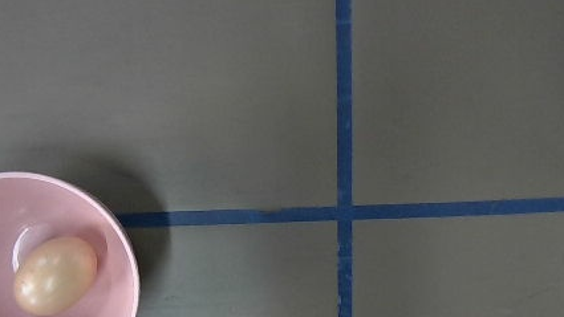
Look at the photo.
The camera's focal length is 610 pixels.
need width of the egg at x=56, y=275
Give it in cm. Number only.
6.0
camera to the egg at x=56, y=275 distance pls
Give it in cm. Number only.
39.3
